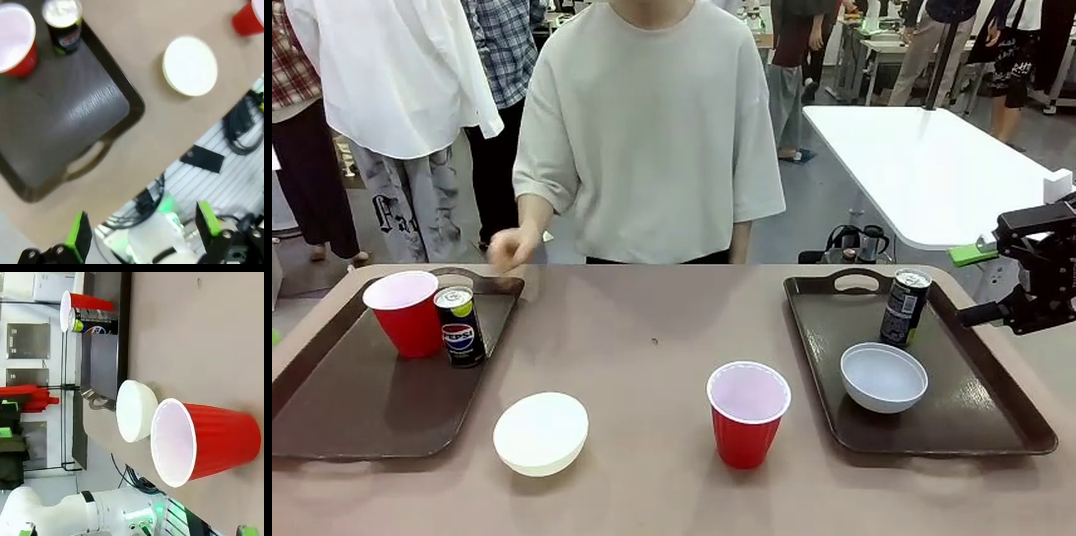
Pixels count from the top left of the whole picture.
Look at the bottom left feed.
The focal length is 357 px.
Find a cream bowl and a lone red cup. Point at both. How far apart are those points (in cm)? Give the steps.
Cream bowl: pixel (137, 411), depth ~ 61.0 cm
Lone red cup: pixel (202, 442), depth ~ 35.3 cm
Offset in the image plane ~ 7.6 cm
Depth offset = 61.0 - 35.3 = 25.7 cm
Straight-line distance = sqrt(offset in the image plane**2 + depth offset**2) = sqrt(7.6**2 + 25.7**2) = 26.8 cm
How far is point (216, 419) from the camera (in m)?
0.379
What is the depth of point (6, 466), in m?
3.934
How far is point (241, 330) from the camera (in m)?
0.426
